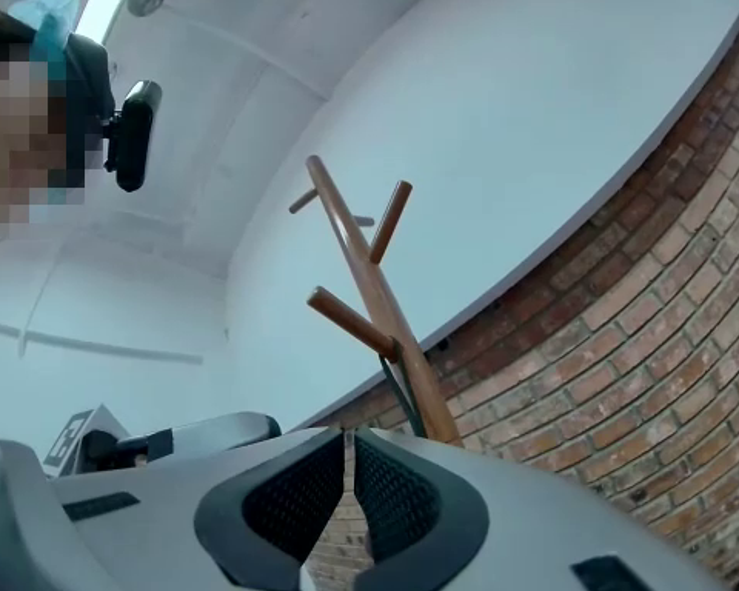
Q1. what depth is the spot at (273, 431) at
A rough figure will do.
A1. 13 cm

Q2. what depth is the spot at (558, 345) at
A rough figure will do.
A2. 47 cm

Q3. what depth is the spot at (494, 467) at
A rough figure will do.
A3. 6 cm

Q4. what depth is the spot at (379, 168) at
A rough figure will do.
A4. 84 cm

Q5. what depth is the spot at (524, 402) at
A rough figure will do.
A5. 49 cm

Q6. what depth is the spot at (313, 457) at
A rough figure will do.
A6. 8 cm

